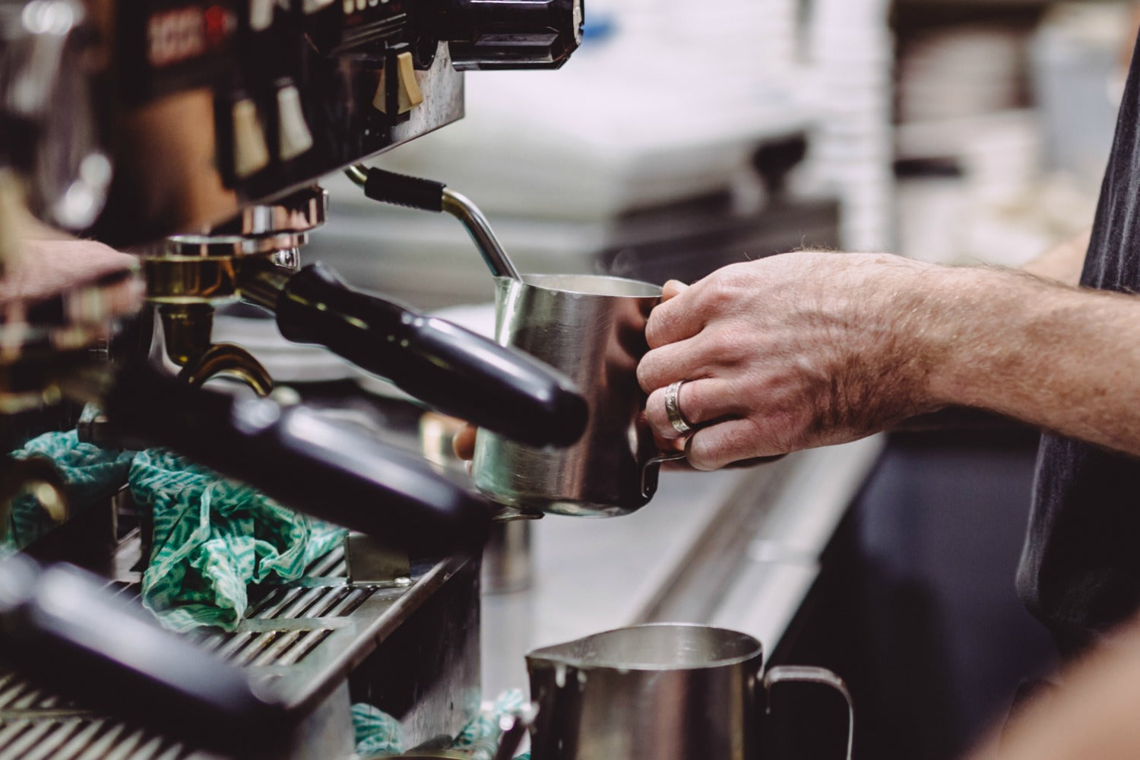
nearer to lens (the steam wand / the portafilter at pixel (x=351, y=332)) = portafilter
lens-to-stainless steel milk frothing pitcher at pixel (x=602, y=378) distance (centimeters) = 88.5
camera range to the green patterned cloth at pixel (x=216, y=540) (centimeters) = 85.0
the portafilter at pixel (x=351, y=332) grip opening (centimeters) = 6.5
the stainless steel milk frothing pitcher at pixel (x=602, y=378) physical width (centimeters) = 7.9
